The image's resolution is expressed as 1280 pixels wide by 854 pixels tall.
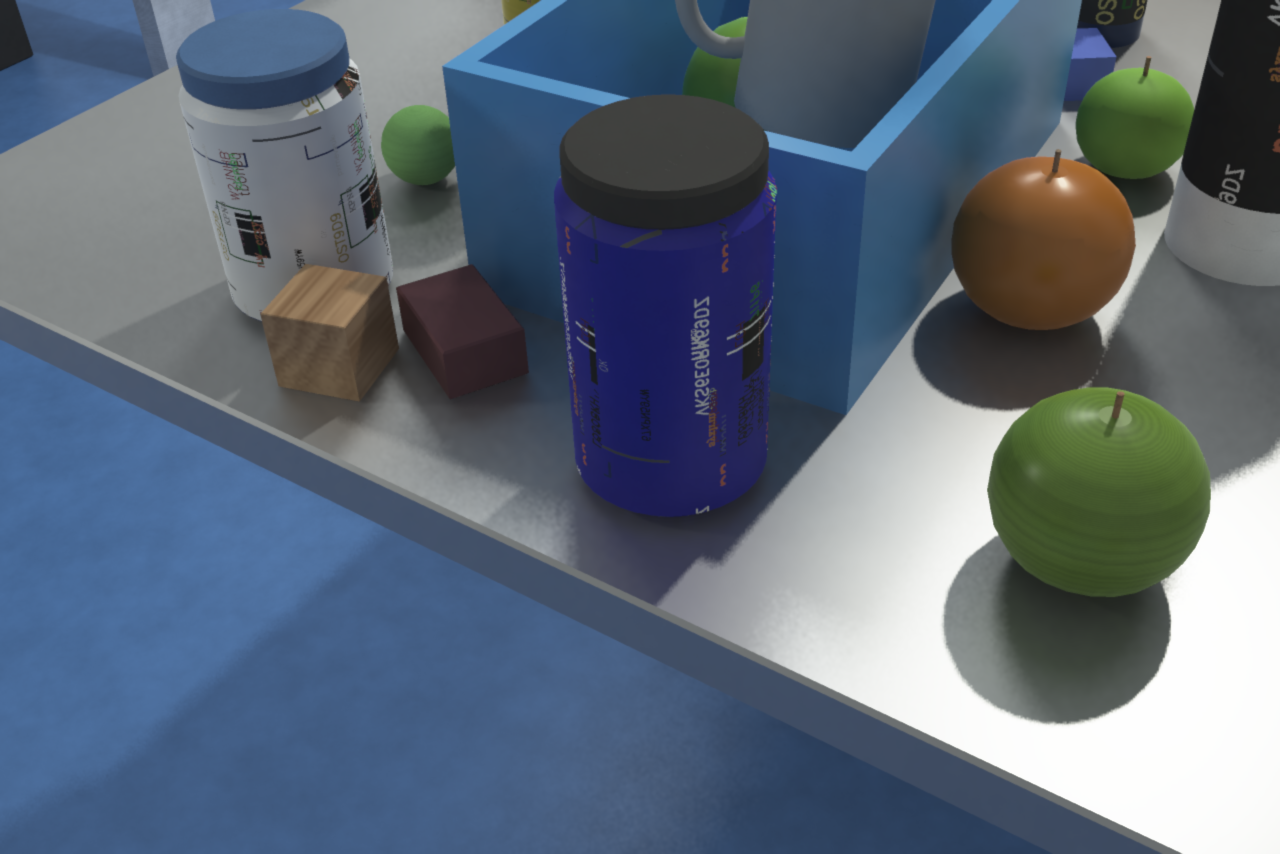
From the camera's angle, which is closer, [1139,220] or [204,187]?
[204,187]

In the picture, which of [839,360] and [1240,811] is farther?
[839,360]

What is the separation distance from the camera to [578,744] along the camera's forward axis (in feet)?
4.810

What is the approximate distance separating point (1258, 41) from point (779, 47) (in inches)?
8.16

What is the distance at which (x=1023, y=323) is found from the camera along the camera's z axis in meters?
0.624

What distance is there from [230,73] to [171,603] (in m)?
1.180

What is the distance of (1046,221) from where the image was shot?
0.595 m

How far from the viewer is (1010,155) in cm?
71.8

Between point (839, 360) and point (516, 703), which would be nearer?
point (839, 360)

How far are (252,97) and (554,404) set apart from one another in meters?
0.182

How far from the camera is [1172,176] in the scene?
748mm

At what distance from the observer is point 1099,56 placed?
0.802 meters

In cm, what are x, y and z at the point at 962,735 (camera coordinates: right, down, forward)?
(10.9, 10.5, 47.0)

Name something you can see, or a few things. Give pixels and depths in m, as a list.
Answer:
- ball (418,145): 0.736 m
- block (331,331): 0.597 m

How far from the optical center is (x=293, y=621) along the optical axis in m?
1.613

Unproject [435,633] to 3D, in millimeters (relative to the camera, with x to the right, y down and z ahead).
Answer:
(-235, 237, 1592)

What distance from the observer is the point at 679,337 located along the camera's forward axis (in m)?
0.493

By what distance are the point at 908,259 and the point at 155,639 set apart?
1.238 m
